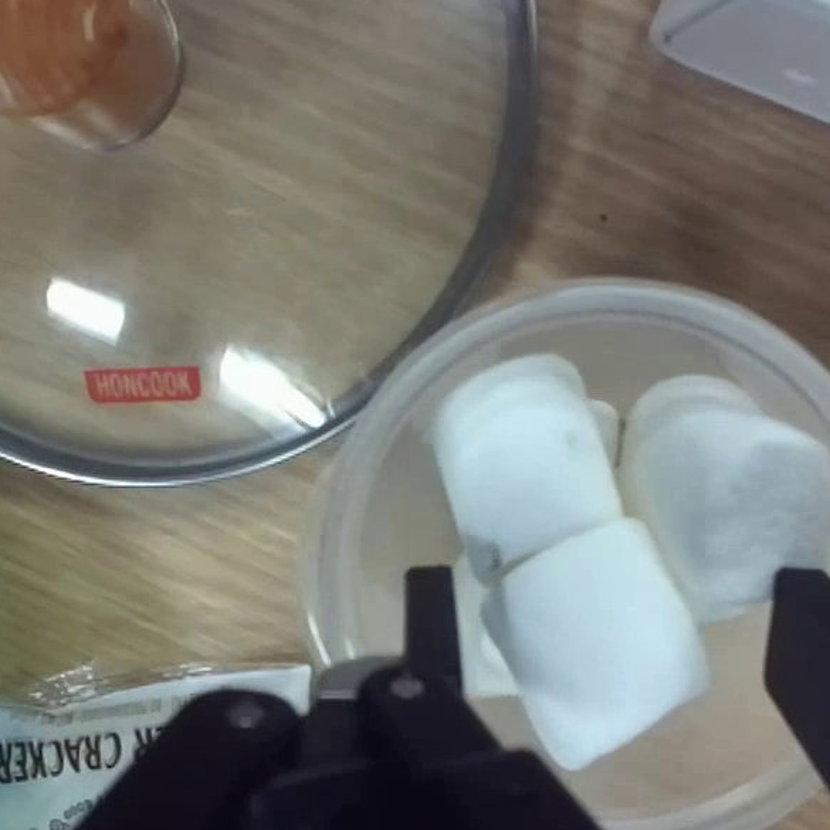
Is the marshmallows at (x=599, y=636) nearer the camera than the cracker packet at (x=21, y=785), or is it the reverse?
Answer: The marshmallows
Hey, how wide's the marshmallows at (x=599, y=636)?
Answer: 28 mm
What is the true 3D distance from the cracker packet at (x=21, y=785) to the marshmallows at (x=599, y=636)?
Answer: 151 mm
